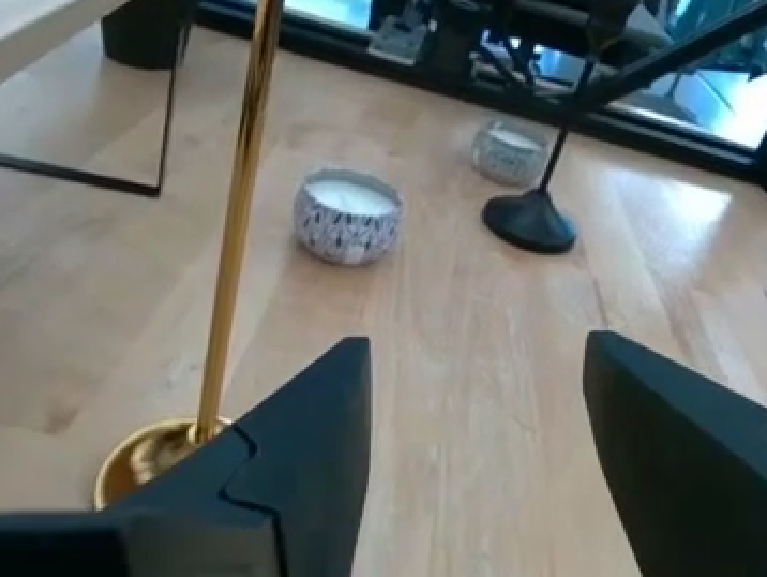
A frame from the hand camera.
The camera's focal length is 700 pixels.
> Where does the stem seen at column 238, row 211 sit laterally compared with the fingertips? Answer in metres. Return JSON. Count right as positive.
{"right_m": -0.056}
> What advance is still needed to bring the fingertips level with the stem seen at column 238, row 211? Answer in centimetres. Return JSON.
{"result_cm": 8.2}
